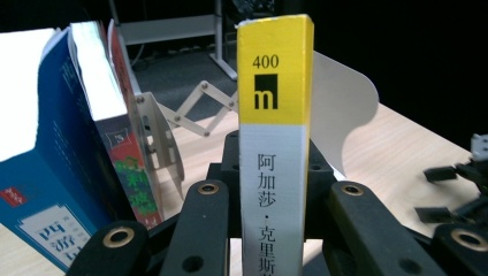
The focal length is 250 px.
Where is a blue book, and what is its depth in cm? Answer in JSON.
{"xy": [63, 198], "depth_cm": 12.3}
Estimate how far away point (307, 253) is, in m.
0.318
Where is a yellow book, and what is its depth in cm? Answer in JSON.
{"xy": [275, 38], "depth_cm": 5.8}
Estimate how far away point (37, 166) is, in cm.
10.8
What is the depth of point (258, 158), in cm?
6.7
